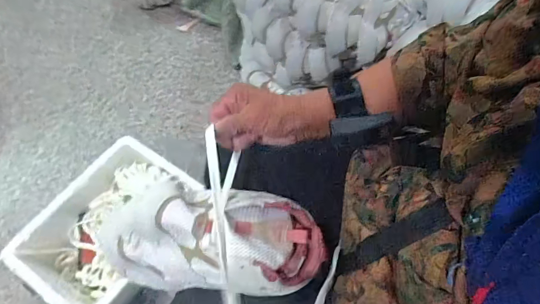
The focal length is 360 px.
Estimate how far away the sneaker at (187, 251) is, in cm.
42.9
